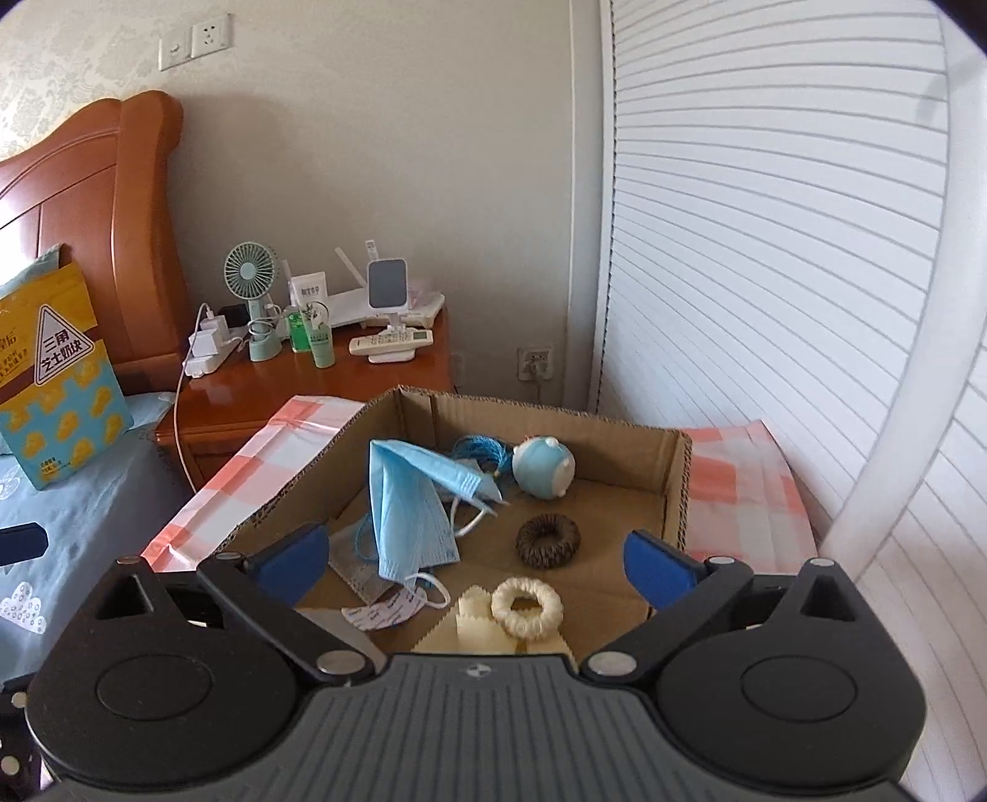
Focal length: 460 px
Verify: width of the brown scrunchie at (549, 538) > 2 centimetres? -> yep
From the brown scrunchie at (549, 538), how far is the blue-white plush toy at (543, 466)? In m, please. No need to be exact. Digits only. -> 0.05
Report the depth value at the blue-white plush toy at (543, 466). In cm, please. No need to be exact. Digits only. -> 33
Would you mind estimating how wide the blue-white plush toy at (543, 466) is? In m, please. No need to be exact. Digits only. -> 0.05
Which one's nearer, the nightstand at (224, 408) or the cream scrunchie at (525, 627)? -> cream scrunchie
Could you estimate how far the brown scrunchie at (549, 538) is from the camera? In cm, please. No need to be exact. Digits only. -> 32
